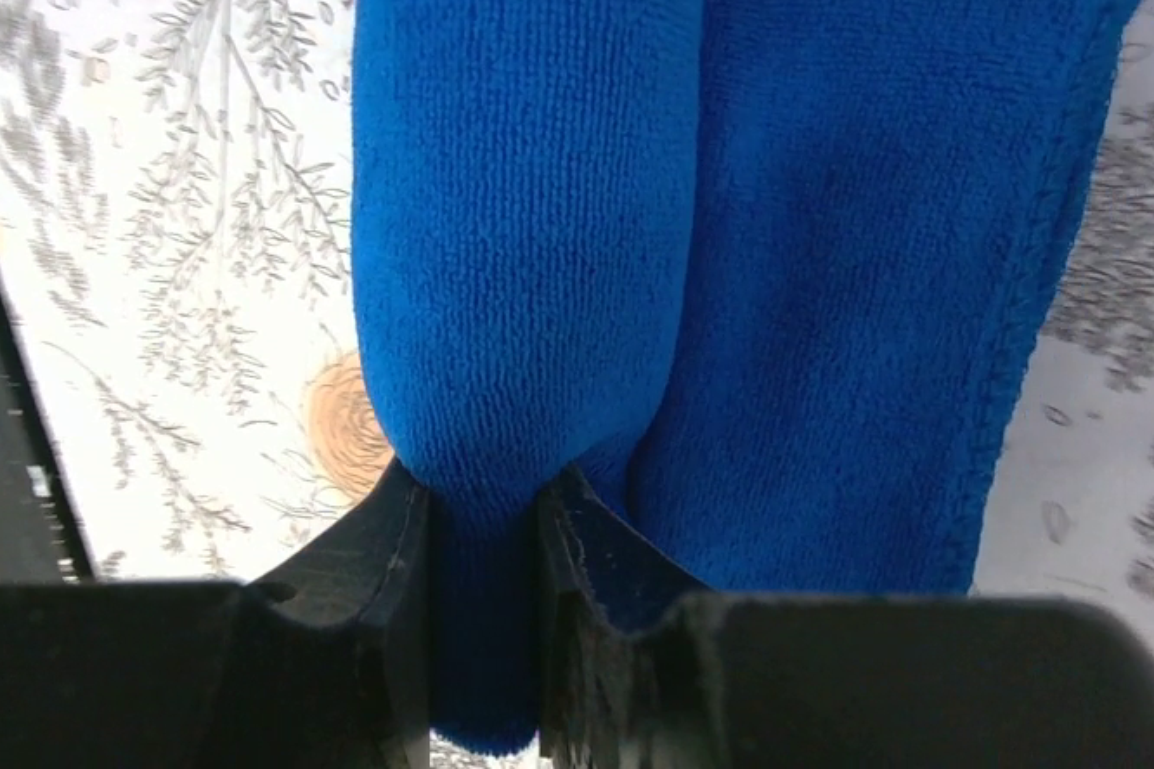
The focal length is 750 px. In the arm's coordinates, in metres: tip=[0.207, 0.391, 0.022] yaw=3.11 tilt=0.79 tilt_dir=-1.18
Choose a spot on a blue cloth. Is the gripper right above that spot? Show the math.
Blue cloth: at (726, 146)
Where the gripper would land: (524, 424)
Offset right in the picture ≈ 0.042 m
Offset up in the picture ≈ 0.057 m
Picture right, in the arm's axes = (cos(yaw), sin(yaw)) = (cos(3.11), sin(3.11)) = (-1.000, 0.032)
Picture up, in the arm's axes = (-sin(yaw), cos(yaw)) = (-0.032, -1.000)
Move = offset right * picture right + offset up * picture up = 0.042 * (-1.000, 0.032) + 0.057 * (-0.032, -1.000) = (-0.044, -0.056) m
Goal = tip + move = (0.207, 0.391) + (-0.044, -0.056) = (0.163, 0.335) m
Length of the move = sqrt((-0.044)^2 + (-0.056)^2) = 0.071 m
Lined up (within 0.02 m)? 0.071 >= 0.02, so no
